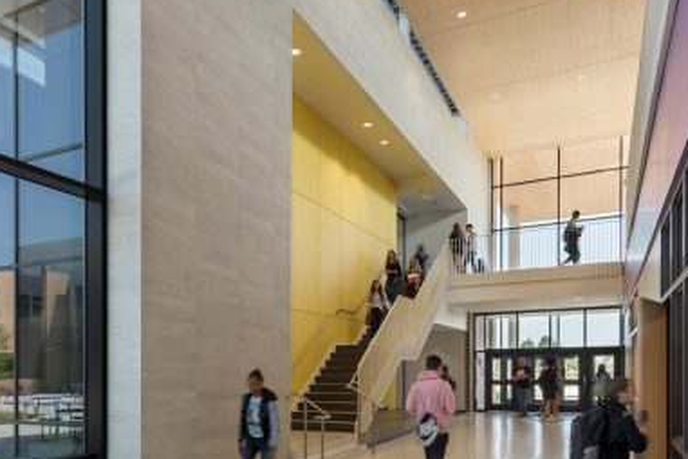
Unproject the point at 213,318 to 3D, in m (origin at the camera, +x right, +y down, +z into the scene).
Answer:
(-1.64, 1.12, 8.12)

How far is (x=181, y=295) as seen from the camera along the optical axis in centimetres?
753

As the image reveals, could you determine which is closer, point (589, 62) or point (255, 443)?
point (255, 443)

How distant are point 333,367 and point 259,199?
6.52 meters

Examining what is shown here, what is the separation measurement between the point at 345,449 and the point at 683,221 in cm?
785

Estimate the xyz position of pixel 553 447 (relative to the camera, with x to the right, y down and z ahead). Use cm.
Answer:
(407, 429, 1332)

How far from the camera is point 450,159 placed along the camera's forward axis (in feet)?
69.2

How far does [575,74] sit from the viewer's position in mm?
18418

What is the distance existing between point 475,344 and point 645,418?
17.5 metres

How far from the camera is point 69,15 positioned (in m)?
7.36

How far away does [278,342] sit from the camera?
378 inches

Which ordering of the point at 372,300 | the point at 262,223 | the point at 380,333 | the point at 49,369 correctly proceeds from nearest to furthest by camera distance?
the point at 49,369 < the point at 262,223 < the point at 380,333 < the point at 372,300

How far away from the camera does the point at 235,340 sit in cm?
851

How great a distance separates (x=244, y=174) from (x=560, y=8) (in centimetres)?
930

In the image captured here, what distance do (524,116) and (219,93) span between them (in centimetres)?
1515

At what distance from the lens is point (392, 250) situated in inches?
763

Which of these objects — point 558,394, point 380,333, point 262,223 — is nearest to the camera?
point 262,223

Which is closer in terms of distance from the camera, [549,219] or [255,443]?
[255,443]

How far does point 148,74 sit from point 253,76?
236 centimetres

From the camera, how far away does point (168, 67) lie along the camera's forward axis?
301 inches

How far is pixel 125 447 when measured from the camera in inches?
270

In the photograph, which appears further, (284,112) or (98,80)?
(284,112)

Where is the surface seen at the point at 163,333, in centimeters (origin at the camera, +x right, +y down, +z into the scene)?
(-203, 116, 719)
